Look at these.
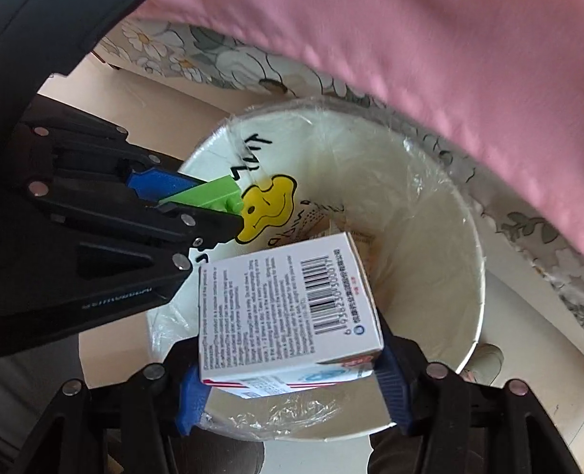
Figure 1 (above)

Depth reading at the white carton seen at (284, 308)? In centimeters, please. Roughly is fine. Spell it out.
eight centimetres
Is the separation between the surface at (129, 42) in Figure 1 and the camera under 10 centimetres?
no
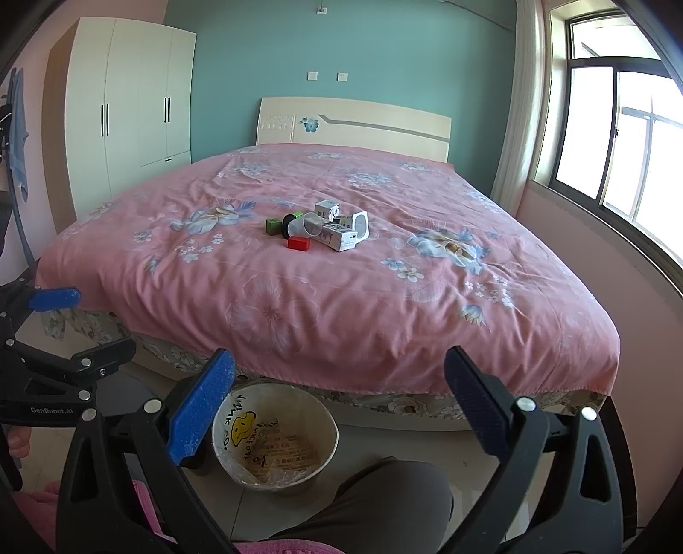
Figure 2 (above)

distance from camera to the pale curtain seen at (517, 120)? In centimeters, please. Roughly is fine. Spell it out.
one hundred forty-seven centimetres
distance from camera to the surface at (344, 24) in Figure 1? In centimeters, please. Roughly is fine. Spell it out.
seven centimetres
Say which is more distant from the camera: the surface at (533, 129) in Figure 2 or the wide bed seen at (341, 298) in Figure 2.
the surface at (533, 129) in Figure 2
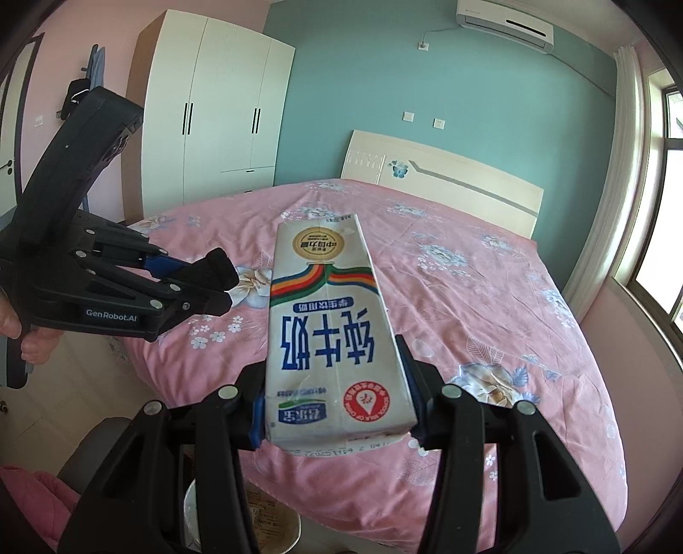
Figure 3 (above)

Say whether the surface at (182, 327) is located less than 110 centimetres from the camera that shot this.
yes
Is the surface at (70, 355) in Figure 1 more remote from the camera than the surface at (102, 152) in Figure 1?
yes
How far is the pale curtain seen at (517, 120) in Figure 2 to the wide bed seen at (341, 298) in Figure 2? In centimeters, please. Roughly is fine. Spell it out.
two hundred twenty-five centimetres
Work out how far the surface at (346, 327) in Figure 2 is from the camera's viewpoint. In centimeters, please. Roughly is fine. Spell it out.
thirty-nine centimetres
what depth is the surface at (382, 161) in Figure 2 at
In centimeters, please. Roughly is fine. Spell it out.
one hundred sixty-nine centimetres
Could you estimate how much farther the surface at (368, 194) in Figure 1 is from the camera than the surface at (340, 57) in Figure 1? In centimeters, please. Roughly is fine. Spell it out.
nineteen centimetres
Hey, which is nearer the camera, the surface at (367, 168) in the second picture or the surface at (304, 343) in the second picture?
the surface at (304, 343) in the second picture
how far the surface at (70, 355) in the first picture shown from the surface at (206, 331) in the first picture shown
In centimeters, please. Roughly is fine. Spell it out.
twenty-two centimetres
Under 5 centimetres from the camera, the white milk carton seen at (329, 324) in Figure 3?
no
